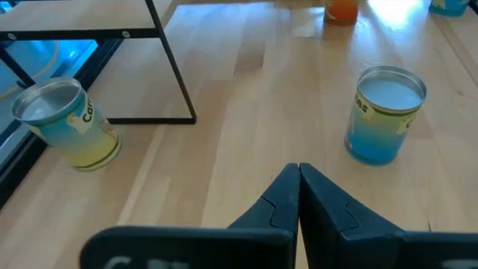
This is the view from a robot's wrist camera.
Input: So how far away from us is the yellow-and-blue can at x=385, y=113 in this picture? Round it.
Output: ~26 centimetres
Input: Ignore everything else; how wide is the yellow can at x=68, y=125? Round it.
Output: ~6 centimetres
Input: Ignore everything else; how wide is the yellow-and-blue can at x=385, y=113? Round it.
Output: ~6 centimetres
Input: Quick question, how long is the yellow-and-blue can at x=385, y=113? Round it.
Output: ~11 centimetres
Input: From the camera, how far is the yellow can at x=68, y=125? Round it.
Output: ~29 centimetres
